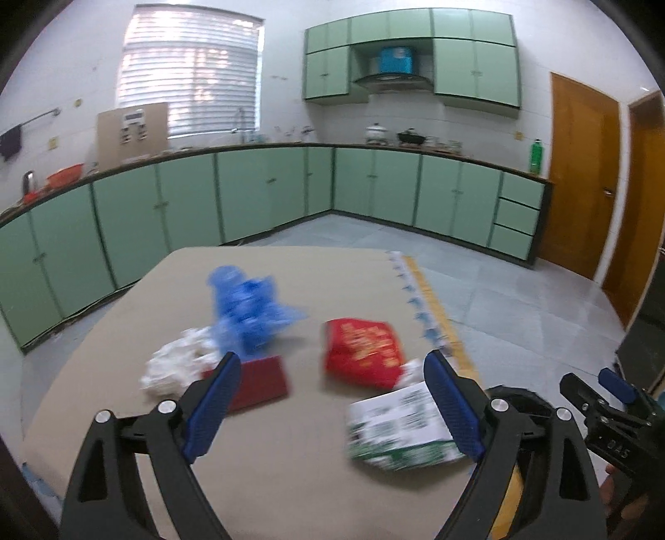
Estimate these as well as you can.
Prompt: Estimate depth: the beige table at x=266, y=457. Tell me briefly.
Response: Approximately 17cm.

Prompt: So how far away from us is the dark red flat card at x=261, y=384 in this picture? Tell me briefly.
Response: Close to 22cm.

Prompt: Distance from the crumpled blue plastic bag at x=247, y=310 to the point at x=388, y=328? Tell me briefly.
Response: It comes to 16cm.

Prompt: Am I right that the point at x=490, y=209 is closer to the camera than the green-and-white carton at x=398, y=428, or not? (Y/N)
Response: N

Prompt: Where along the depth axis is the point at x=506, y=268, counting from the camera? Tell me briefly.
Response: Maybe 165cm.

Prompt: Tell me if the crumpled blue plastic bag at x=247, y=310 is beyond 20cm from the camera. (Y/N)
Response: Y

